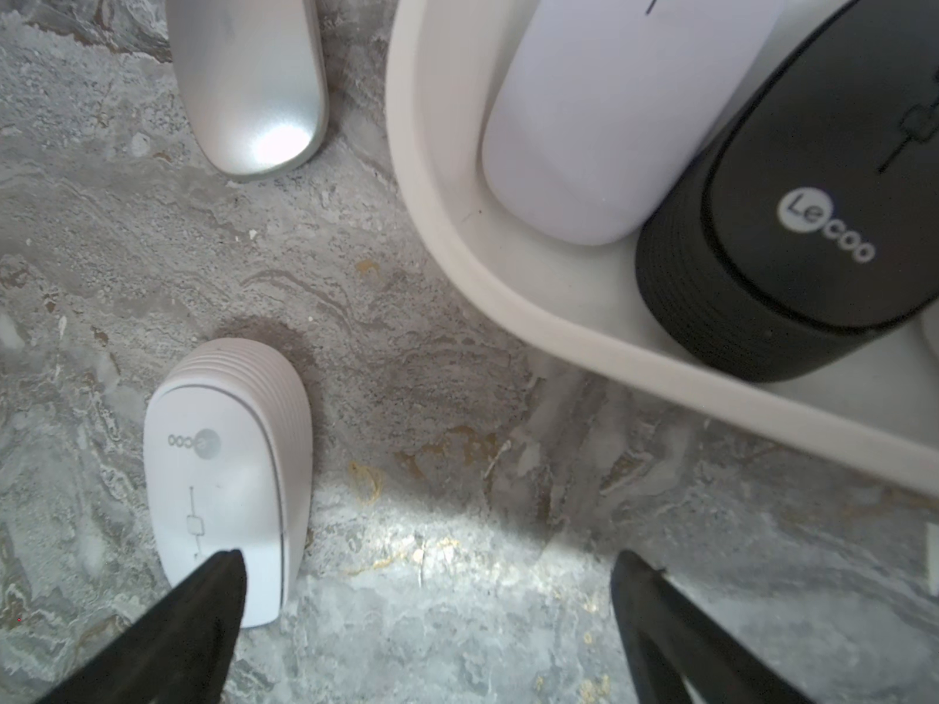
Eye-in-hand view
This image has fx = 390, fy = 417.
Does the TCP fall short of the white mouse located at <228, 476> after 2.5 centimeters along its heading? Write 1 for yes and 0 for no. 1
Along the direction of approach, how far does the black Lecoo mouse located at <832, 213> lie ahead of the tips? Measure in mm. Looks like 28 millimeters.
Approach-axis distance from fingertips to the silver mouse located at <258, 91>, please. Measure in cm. 9.9 centimeters in the pointing direction.
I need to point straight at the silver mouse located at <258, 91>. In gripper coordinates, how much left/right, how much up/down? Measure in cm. The alignment correction needed for the silver mouse located at <258, 91> in gripper coordinates is 6.1 centimeters left and 10.1 centimeters up.
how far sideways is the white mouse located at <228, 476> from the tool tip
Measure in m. Approximately 0.068 meters left.
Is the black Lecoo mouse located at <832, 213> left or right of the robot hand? The answer is right.
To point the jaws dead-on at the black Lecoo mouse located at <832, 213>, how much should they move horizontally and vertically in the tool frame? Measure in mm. To line the gripper up with the black Lecoo mouse located at <832, 213> in its own frame, it should move 89 millimeters right and 74 millimeters up.
